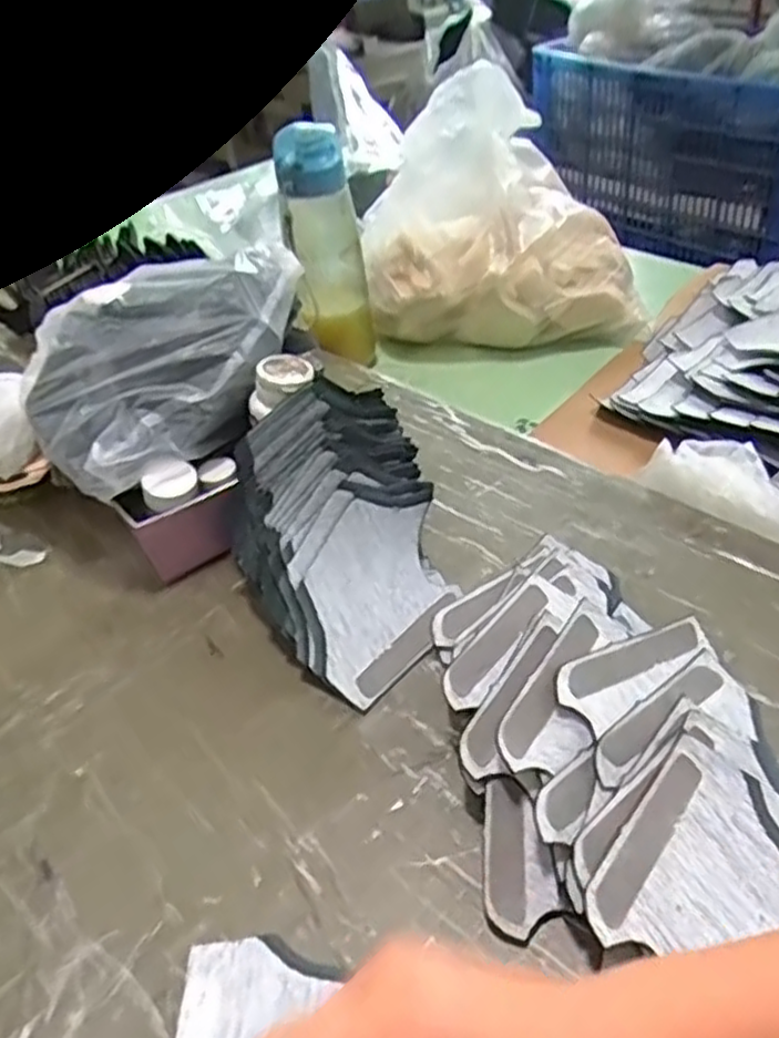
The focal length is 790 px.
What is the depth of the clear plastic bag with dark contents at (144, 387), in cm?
56.9
